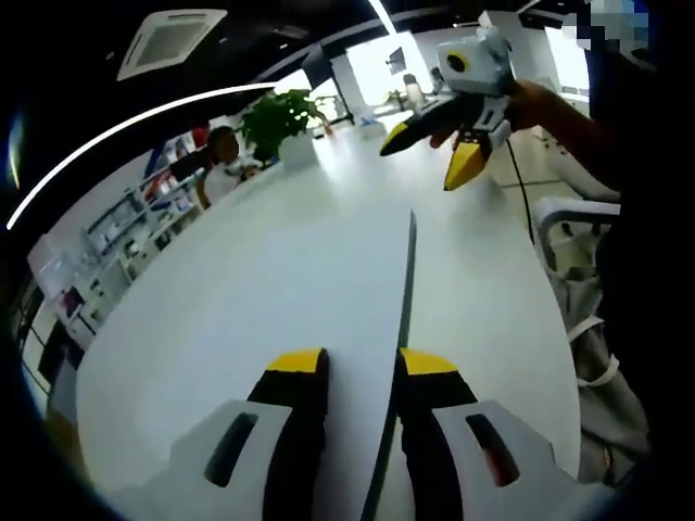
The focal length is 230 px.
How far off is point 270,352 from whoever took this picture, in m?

Its depth is about 0.140 m.

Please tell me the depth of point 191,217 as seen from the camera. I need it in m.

Roughly 2.563 m from the viewpoint.

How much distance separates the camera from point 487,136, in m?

Around 0.163 m.

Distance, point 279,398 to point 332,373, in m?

That's roughly 0.054 m.

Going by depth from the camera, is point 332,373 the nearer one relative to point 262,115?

yes

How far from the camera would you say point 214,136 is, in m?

Roughly 1.205 m.

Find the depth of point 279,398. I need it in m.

Approximately 0.064 m.

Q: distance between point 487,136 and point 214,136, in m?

Approximately 1.681 m.

